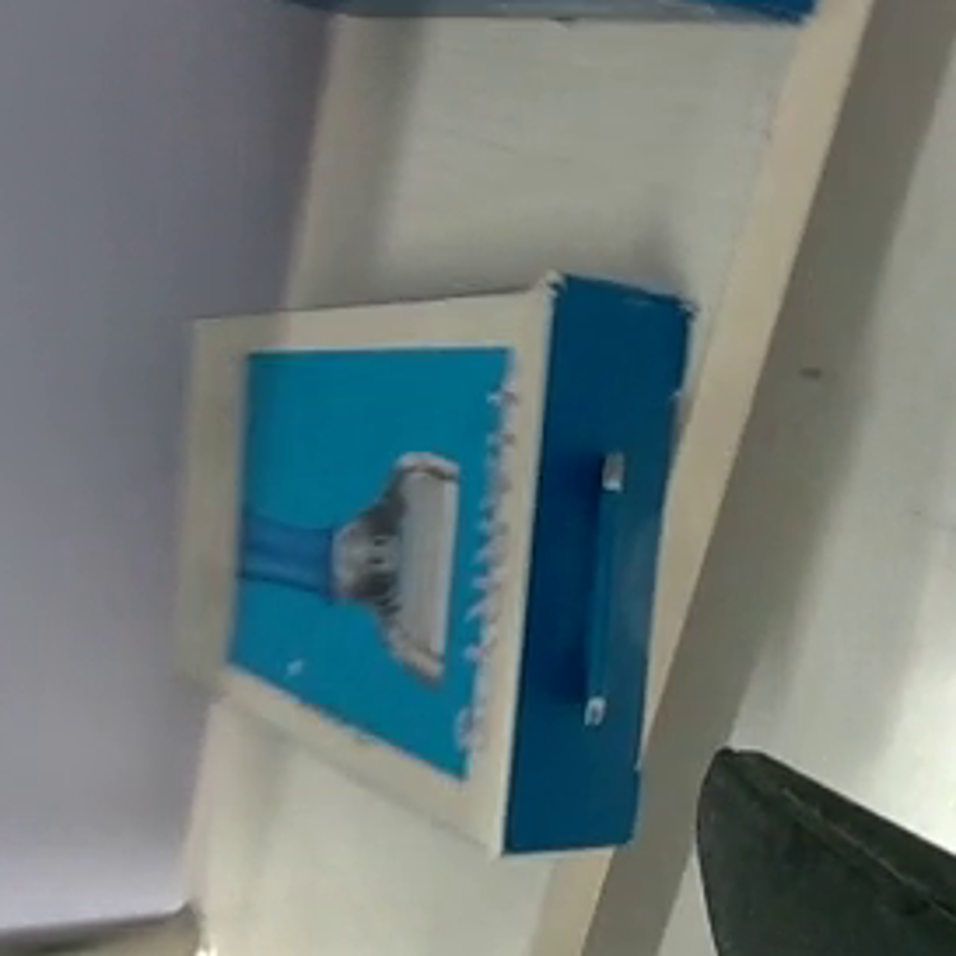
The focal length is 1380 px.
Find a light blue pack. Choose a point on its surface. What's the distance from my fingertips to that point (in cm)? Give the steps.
Where the fingertips would meet: pixel (284, 761), depth ≈ 14.9 cm
Light blue pack: pixel (425, 485), depth ≈ 30.6 cm
Ahead = object depth - fingertip depth = 30.6 - 14.9 = 15.7 cm
Right of the fingertips ≈ 2.8 cm
Down from the fingertips ≈ -4.1 cm
Total distance = √(ahead² + right² + down²) = √(15.7² + 2.8² + (-4.1)²) = 16.5 cm
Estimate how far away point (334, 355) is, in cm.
34.3
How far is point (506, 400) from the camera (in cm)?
27.7
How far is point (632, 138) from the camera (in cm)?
29.4
